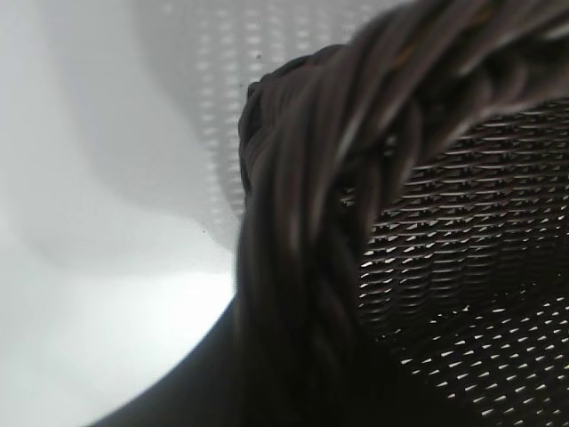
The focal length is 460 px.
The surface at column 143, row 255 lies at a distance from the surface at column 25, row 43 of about 0.097 m.
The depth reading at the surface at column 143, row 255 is 0.211 m.
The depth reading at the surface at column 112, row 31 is 0.167 m.
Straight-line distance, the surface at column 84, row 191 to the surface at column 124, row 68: 0.054 m.
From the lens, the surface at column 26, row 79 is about 0.166 m away.
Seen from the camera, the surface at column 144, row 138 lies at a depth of 0.186 m.
